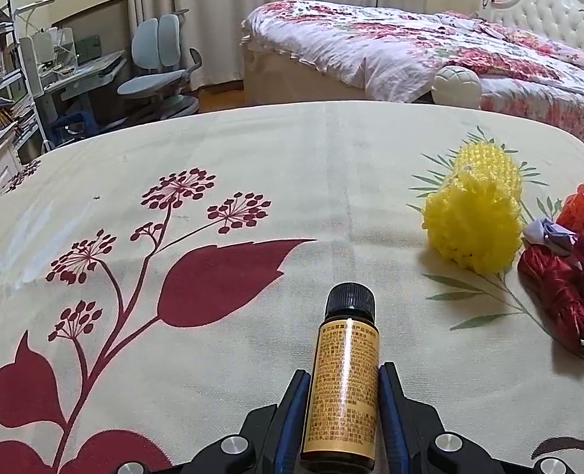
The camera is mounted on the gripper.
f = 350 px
<question>Order pixel column 245, row 444 and pixel column 516, row 267 by distance to the camera: which is closest?</question>
<answer>Pixel column 245, row 444</answer>
<question>Which has the larger distance to the camera, pixel column 85, row 185 or pixel column 330, row 260?</question>
<answer>Pixel column 85, row 185</answer>
<question>From the camera, how far is pixel column 146, row 131?</question>
<answer>About 37 cm</answer>
<question>Camera-to-pixel column 535, row 453 range?</question>
<answer>About 9 cm</answer>
<question>How far does the camera sit from pixel column 54, row 205?</question>
<answer>About 27 cm</answer>
<question>Judging from the image, how far is pixel column 85, row 185 from pixel column 245, row 444?</question>
<answer>About 30 cm</answer>
